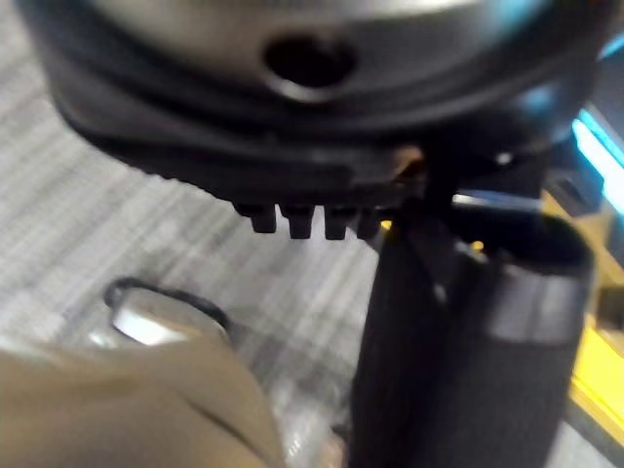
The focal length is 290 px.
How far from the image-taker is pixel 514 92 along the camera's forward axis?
1.74 inches

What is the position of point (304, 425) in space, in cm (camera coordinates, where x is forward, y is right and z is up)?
(59.8, -4.2, -35.9)

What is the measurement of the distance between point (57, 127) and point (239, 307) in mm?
453

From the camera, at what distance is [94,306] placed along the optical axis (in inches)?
19.47

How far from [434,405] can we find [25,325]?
0.654 metres

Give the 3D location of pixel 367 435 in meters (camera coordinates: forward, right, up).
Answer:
(0.070, 0.010, -0.044)

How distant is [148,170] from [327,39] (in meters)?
0.043

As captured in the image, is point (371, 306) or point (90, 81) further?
point (371, 306)

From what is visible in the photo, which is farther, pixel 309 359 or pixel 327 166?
pixel 309 359

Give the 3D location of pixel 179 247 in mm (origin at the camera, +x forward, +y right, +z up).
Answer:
(553, -276, 6)

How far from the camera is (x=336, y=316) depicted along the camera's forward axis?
0.655m

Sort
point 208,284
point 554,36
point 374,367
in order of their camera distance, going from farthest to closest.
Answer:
point 208,284
point 374,367
point 554,36

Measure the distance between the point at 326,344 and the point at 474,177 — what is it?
0.620 m

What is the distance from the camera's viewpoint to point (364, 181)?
0.061 meters

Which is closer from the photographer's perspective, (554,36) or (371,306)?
(554,36)

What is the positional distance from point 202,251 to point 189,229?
0.048 m

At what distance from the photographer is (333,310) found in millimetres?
654

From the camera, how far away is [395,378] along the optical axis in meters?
0.059

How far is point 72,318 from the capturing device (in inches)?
19.03

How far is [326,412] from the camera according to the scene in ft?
1.959

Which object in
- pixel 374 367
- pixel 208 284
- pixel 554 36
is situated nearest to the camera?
pixel 554 36

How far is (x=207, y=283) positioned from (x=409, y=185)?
560 mm

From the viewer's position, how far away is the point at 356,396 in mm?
81
